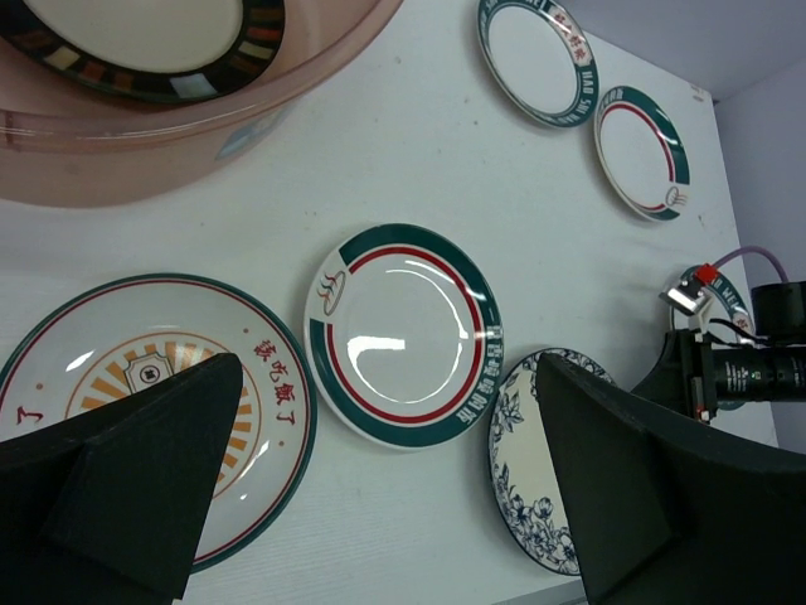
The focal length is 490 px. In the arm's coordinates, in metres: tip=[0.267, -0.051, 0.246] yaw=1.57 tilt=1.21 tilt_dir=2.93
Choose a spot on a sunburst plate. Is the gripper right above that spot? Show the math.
Sunburst plate: at (165, 333)
Spot straight below the gripper: (231, 411)
Offset right in the picture: about -0.050 m
Offset up in the picture: about 0.052 m
Picture right, in the arm's axes = (cos(yaw), sin(yaw)) = (cos(1.57), sin(1.57)) = (0.001, 1.000)
Picture up, in the arm's axes = (-sin(yaw), cos(yaw)) = (-1.000, 0.001)
Move = offset right * picture right + offset up * picture up = -0.050 * (0.001, 1.000) + 0.052 * (-1.000, 0.001) = (-0.052, -0.050) m
Goal = tip + move = (0.267, -0.051) + (-0.052, -0.050) = (0.215, -0.101) m
Distance to move = sqrt((-0.052)^2 + (-0.050)^2) = 0.072 m
Lined up (within 0.02 m)? 0.072 >= 0.02, so no
